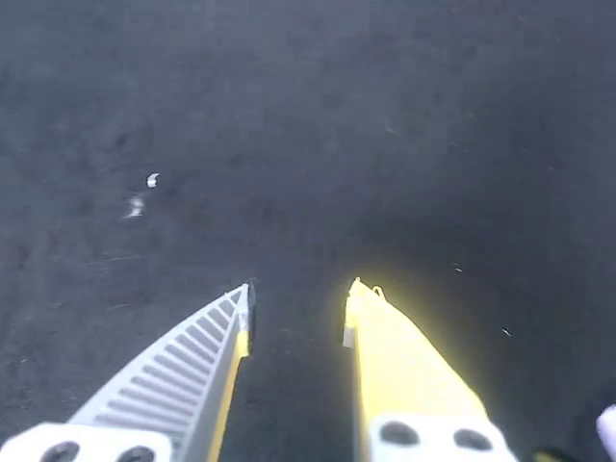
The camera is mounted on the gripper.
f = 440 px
Find the real distance, not the image one, between the point at [57, 36] and the point at [278, 246]. Use inches. Leave out the unit.
5.1

please estimate depth for the point at [588, 72]
Use inches. Leave out the unit.
7.9

How far away does the point at [538, 182] sit from the point where this was shot in inches? Leave out the unit.
8.1

So how far away from us is the point at [278, 246] in this picture in inches? Leave out the unit.
8.1

Guess how far the point at [29, 261] is from the lens. Use inches. Leave out the unit.
7.8

